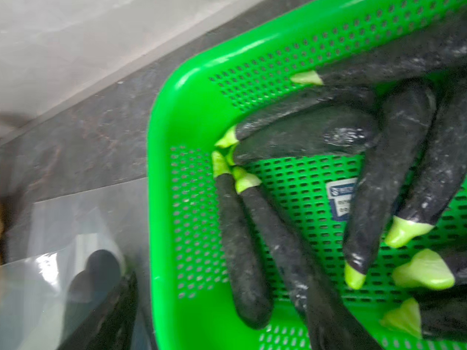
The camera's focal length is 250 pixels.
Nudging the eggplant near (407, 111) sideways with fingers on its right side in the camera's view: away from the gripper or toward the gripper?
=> toward the gripper
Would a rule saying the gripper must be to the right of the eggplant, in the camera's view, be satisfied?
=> no
